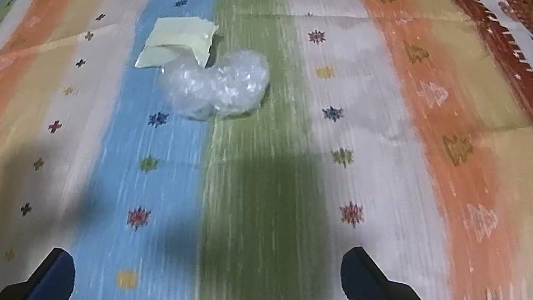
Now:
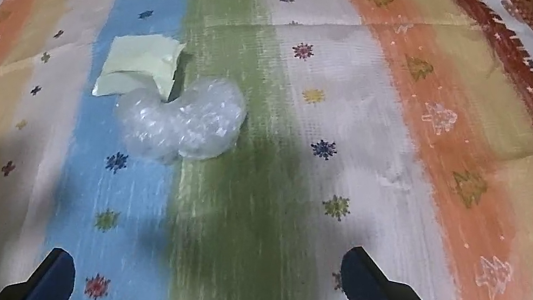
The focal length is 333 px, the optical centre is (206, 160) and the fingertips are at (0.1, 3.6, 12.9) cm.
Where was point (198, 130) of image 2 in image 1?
[232, 85]
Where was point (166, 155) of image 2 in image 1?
[204, 108]
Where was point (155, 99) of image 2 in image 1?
[195, 65]
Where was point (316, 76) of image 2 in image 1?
[327, 57]
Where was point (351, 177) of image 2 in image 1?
[355, 135]
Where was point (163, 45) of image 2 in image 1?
[200, 26]
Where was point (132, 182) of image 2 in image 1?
[171, 134]
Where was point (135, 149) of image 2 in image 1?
[178, 102]
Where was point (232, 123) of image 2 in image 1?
[259, 82]
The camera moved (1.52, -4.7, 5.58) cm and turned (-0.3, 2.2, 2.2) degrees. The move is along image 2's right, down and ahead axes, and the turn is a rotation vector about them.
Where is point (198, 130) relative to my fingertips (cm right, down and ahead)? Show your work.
Same point in image 1: (232, 85)
Lens distortion: small
Corrected for the turn = (232, 85) rotated by (0.3, -2.2, -2.2) degrees = (216, 83)
Shift in y = 83 - 130 = -47 px
Pixels from centre = 83 - 160 = -77 px
Depth = (focal length * move down - pixels from centre * move ahead) / shift = (333 * (-4.7) - (-77) * 5.58) / (-47) = (-1565.1 - (-429.66)) / (-47) = -1135.44 / (-47) = 24.2 cm
Right of the camera = (x - centre x) * depth / focal length = (198 - 206) * 24.2 / 333 = -0.6 cm
Down from the camera = (y - centre y) * depth / focal length = (130 - 160) * 24.2 / 333 = -2.2 cm
From the fingertips = (right, down, depth) - fingertips = (-0.6, -2.2, 24.2) - (0.1, 3.6, 12.9) = (-0.7, -5.8, 11.3) cm
Between the fingers? no
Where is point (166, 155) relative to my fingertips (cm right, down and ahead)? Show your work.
Same point in image 1: (204, 108)
Lens distortion: small
Corrected for the turn = (204, 108) rotated by (0.3, -2.2, -2.2) degrees = (189, 107)
Shift in y = 107 - 155 = -48 px
Pixels from centre = 107 - 160 = -53 px
Depth = (focal length * move down - pixels from centre * move ahead) / shift = (333 * (-4.7) - (-53) * 5.58) / (-48) = (-1565.1 - (-295.74)) / (-48) = -1269.36 / (-48) = 26.4 cm
Right of the camera = (x - centre x) * depth / focal length = (166 - 206) * 26.4 / 333 = -3.2 cm
Down from the camera = (y - centre y) * depth / focal length = (155 - 160) * 26.4 / 333 = -0.4 cm
From the fingertips = (right, down, depth) - fingertips = (-3.2, -0.4, 26.4) - (0.1, 3.6, 12.9) = (-3.3, -4.0, 13.5) cm
Between the fingers? no
